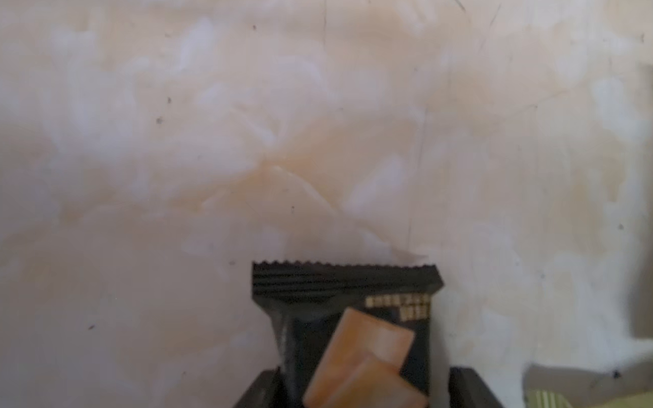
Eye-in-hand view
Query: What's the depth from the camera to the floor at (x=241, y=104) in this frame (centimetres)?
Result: 12.3 cm
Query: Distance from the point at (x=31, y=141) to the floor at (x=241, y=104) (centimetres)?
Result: 7.2 cm
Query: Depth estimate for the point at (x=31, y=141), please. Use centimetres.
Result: 12.9 cm
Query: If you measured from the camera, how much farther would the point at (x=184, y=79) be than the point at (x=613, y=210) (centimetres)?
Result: 2.3 cm
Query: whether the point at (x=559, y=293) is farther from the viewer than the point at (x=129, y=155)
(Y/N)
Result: N
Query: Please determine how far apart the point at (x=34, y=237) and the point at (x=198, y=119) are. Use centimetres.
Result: 6.3 cm
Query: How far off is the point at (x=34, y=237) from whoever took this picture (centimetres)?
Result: 12.3 cm
